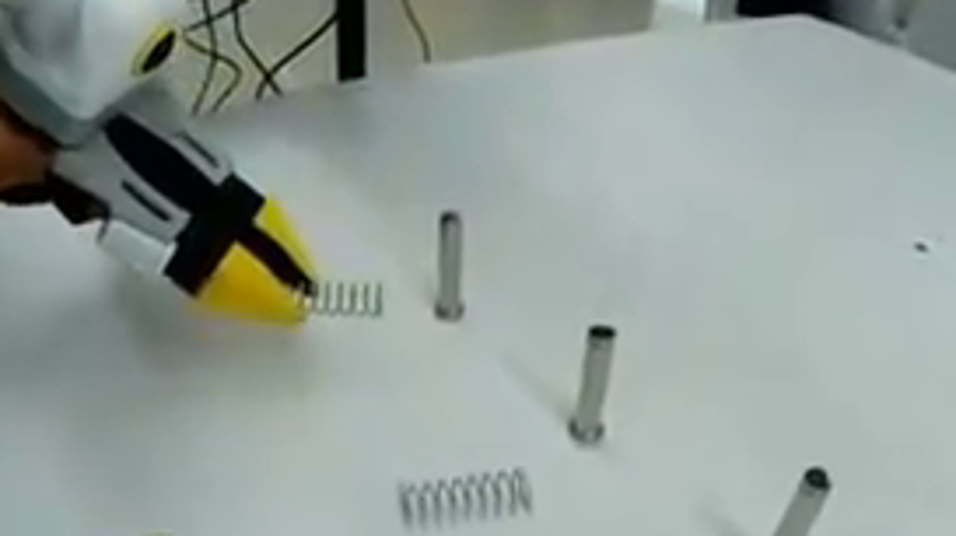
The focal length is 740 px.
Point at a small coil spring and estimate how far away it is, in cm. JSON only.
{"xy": [474, 499], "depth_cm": 28.8}
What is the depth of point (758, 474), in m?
0.30
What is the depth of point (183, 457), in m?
0.29
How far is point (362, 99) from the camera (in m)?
0.67
